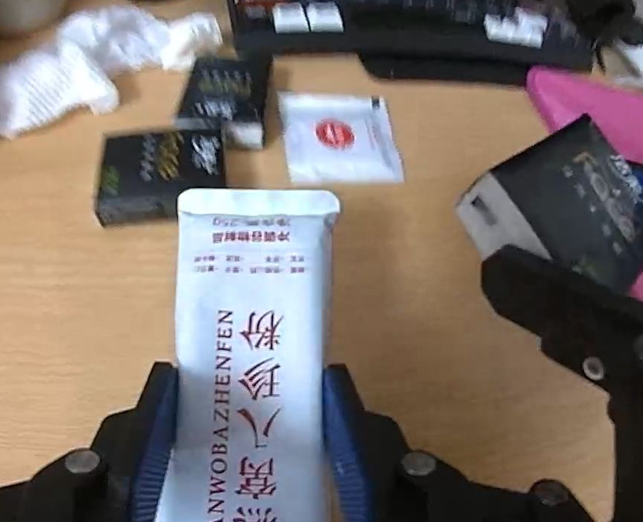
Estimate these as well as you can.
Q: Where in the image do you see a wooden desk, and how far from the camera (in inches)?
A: (27,285), 7.0 inches
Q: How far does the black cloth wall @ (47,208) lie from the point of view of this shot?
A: Black cloth wall not visible.
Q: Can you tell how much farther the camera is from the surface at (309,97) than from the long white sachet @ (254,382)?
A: ~5.6 inches.
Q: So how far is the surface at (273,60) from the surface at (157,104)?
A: ~2.9 inches.
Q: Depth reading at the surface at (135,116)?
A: ~9.4 inches.
